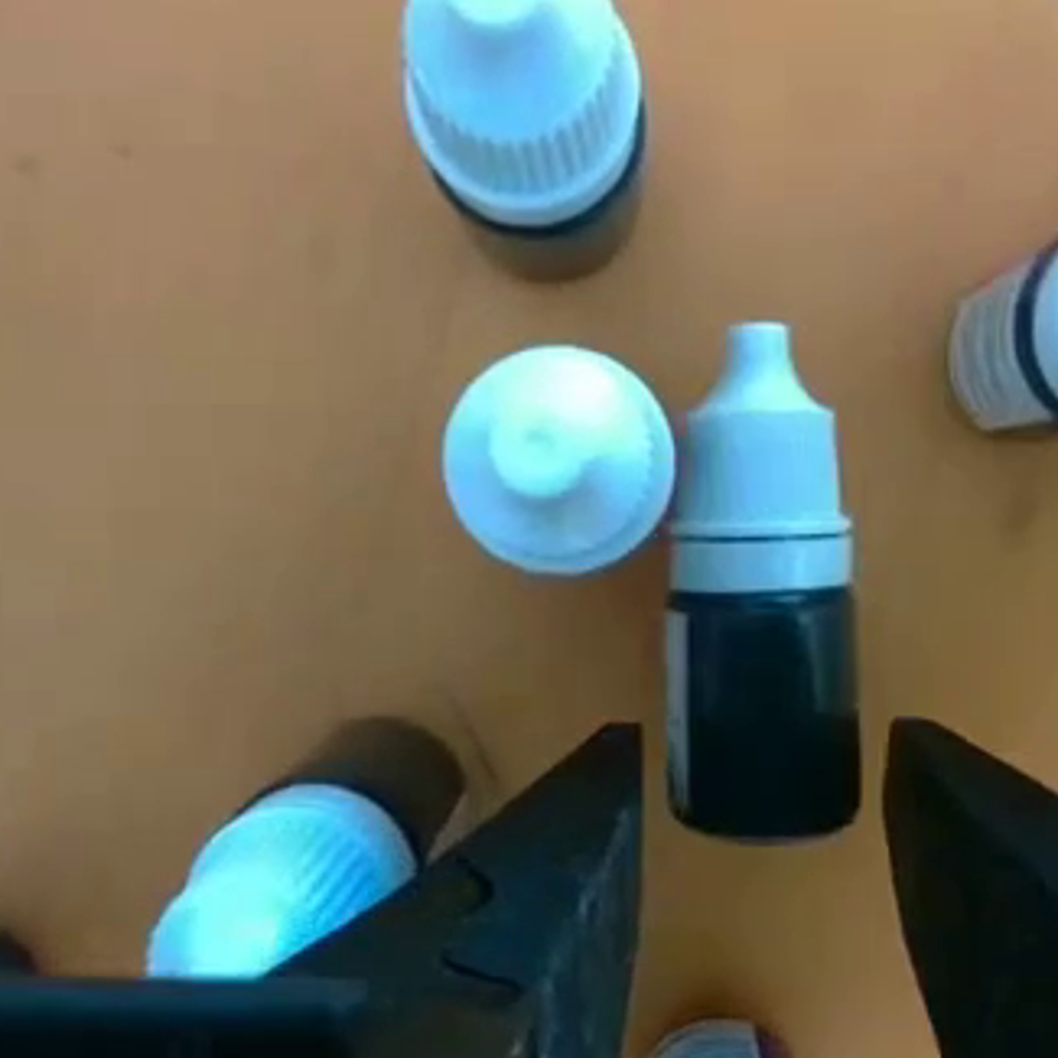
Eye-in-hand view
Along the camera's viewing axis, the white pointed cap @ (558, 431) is 7 centimetres out.
